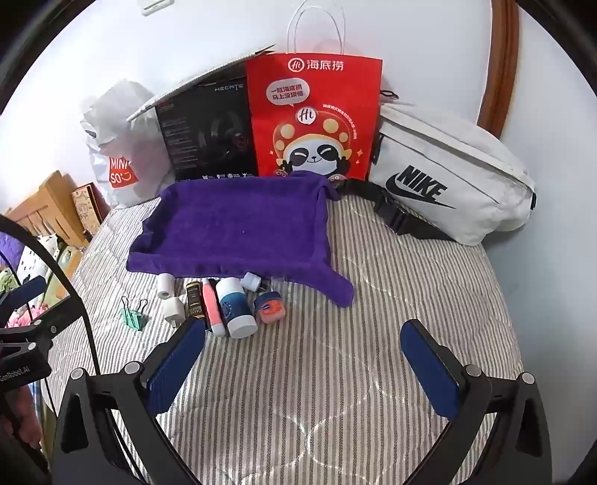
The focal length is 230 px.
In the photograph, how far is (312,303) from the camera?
304 millimetres

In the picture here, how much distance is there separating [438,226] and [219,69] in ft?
1.486

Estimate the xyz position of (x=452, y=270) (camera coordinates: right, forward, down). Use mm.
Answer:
(256, 332, 29)

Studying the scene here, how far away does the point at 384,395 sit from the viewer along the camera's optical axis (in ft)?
0.727

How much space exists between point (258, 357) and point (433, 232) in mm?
352

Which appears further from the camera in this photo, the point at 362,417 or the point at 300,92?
the point at 300,92

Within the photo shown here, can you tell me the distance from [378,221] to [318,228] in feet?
0.420

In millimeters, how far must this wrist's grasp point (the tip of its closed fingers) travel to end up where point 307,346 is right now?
159

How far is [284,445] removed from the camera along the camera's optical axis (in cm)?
18.8

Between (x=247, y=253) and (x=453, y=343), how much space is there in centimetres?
34.0

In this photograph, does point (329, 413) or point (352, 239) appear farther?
point (352, 239)

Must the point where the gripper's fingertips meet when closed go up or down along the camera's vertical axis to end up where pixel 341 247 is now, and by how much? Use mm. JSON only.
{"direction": "up", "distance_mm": 47}

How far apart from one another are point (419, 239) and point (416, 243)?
1.3 cm

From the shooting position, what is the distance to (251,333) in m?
0.272

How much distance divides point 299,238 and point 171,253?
22.8 cm

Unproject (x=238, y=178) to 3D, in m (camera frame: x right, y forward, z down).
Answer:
(-0.129, 0.433, -0.150)

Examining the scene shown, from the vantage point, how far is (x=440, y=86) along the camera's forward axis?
1.131 ft

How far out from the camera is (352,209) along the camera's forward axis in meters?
0.424

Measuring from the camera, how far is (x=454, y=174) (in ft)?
1.004

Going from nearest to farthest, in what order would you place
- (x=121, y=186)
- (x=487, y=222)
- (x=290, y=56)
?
(x=290, y=56) < (x=487, y=222) < (x=121, y=186)

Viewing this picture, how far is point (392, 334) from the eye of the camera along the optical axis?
0.891 feet

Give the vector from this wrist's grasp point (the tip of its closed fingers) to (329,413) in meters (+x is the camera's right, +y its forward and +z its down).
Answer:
(0.029, 0.084, 0.144)

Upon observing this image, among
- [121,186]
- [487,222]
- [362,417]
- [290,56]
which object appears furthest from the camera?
[121,186]

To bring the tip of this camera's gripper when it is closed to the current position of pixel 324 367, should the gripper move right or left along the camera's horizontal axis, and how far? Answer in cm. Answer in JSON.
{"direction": "right", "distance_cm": 2.4}

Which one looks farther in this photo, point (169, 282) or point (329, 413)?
point (169, 282)

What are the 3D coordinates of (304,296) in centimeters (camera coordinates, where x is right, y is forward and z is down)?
(0.2, 31.1, 5.9)

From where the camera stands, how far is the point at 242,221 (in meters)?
0.400
